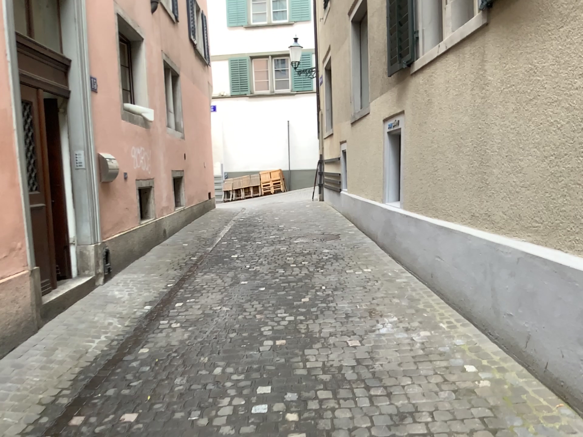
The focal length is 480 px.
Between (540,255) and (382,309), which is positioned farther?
(382,309)

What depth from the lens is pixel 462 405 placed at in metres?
2.67

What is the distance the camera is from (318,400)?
2816mm

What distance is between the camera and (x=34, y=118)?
14.0 ft

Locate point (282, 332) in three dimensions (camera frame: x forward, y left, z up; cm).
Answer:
(391, 3, -92)

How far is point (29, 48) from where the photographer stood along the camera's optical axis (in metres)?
4.22

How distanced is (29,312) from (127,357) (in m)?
0.94

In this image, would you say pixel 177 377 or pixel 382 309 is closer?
pixel 177 377

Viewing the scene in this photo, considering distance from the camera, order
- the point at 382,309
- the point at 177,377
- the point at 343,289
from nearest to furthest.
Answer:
the point at 177,377 → the point at 382,309 → the point at 343,289

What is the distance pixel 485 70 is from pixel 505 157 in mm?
730

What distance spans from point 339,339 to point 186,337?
4.08ft

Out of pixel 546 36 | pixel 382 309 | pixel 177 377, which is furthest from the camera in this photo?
pixel 382 309

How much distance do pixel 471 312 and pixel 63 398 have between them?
2.98 m

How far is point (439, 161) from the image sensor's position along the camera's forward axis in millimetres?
4559

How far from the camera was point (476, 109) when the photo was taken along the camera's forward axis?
373 cm

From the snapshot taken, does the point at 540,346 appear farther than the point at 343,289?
No

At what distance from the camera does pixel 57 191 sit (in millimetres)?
4781

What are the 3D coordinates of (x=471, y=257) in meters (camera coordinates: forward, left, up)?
(3.83, -1.47, -0.31)

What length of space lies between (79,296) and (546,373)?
414 centimetres

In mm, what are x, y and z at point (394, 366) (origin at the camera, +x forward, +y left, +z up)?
(3186, -709, -976)

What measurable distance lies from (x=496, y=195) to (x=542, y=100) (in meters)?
0.81

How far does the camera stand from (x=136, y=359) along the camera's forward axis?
3.55 metres

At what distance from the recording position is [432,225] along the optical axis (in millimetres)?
4730
